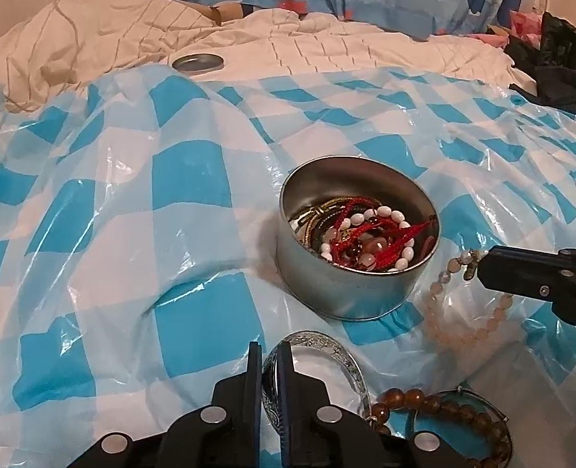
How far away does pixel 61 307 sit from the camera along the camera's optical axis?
0.148 m

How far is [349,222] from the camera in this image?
0.215m

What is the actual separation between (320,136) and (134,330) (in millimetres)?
233

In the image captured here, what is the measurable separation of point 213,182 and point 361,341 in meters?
0.138

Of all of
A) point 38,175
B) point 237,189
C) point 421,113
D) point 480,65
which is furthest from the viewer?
point 480,65

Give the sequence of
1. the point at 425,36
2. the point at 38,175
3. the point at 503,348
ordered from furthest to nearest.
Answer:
the point at 425,36 > the point at 38,175 > the point at 503,348

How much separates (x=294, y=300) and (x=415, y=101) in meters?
0.380

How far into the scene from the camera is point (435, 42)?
77.5cm

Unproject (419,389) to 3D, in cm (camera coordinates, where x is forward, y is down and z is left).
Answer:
(15.0, 8.2, -7.4)

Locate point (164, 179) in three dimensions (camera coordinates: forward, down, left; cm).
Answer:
(20.0, -3.8, 8.2)

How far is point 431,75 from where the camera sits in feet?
1.650

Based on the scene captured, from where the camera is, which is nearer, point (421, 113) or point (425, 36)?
point (421, 113)

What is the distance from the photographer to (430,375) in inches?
6.14

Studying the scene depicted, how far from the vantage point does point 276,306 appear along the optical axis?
17.5 centimetres

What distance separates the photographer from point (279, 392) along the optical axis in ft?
0.286

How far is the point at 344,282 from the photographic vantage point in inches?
6.23

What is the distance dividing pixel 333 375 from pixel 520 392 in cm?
12.1

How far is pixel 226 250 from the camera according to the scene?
0.189 metres

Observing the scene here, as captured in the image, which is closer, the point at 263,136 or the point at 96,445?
the point at 96,445

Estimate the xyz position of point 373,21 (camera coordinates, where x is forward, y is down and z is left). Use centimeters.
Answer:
(83.8, -69.2, -28.5)

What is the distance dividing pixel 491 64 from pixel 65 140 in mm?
1067

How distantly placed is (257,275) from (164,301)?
58mm

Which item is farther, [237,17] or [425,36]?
[425,36]
